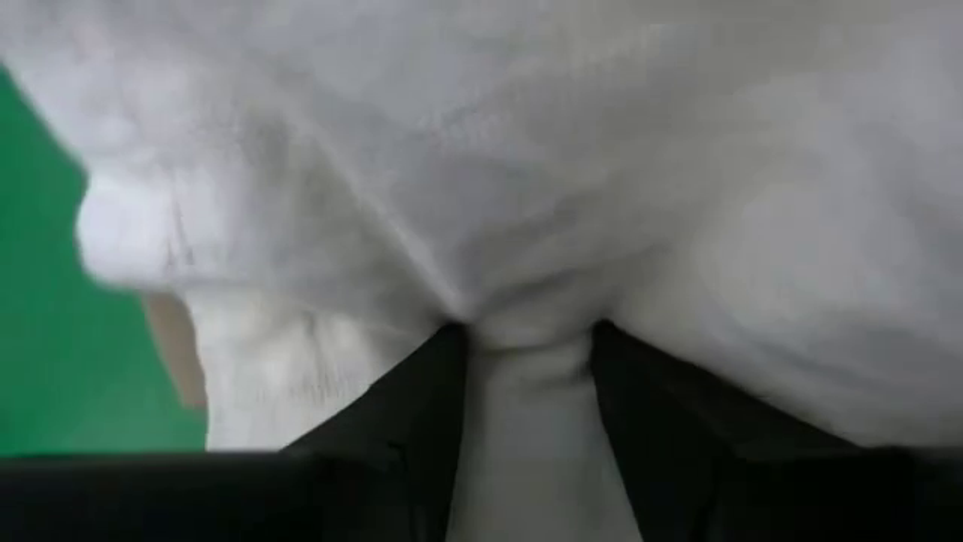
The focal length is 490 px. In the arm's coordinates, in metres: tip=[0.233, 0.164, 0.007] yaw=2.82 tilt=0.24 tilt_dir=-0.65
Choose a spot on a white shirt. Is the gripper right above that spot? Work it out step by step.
White shirt: pixel (525, 354)
Spot straight below the gripper: (526, 356)
Gap right in the picture ≈ 0.001 m
Gap up in the picture ≈ 0.001 m
Picture right, in the arm's axes = (cos(yaw), sin(yaw)) = (cos(2.82), sin(2.82)) = (-0.949, 0.316)
Picture up, in the arm's axes = (-sin(yaw), cos(yaw)) = (-0.316, -0.949)
Move = gap right × picture right + gap up × picture up = 0.001 × (-0.949, 0.316) + 0.001 × (-0.316, -0.949) = (-0.001, -0.001) m
New position = tip + move = (0.233, 0.164) + (-0.001, -0.001) = (0.232, 0.163) m
Length of the move = √((-0.001)² + (-0.001)²) = 0.001 m
Lined up (within 0.02 m)? 0.001 < 0.02, so yes
